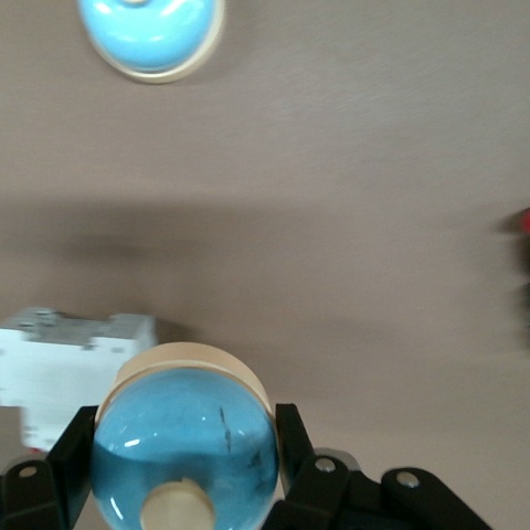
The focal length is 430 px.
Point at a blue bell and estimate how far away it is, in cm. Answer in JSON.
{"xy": [155, 41], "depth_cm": 18.0}
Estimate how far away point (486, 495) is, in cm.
24.6
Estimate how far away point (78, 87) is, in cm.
21.1
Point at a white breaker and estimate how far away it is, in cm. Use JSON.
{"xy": [54, 363], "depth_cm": 20.9}
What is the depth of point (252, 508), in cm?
12.1
